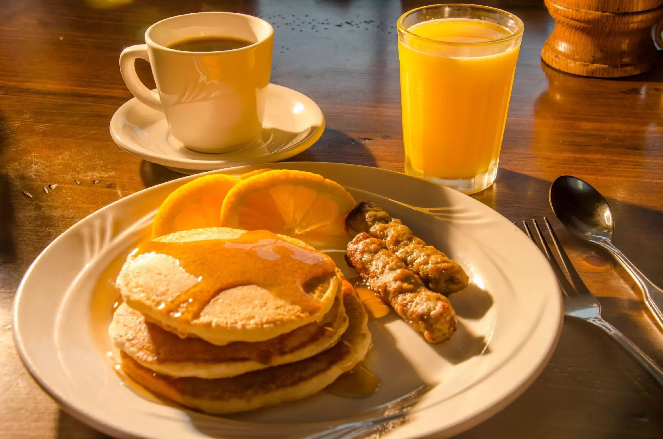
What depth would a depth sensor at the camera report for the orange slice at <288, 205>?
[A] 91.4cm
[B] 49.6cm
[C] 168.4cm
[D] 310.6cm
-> B
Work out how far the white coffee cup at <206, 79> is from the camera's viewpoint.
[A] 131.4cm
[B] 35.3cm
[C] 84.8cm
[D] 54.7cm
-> D
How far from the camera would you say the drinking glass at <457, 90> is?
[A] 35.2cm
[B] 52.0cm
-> B
